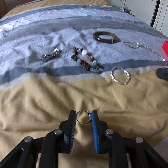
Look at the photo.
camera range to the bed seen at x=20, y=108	11.8 cm
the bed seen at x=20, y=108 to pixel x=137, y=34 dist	43.8 cm
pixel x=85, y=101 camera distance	14.1 cm
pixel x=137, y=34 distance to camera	32.1 cm
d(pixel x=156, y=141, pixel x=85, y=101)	13.1 cm
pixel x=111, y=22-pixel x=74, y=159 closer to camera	pixel x=74, y=159
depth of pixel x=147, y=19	108.7 cm
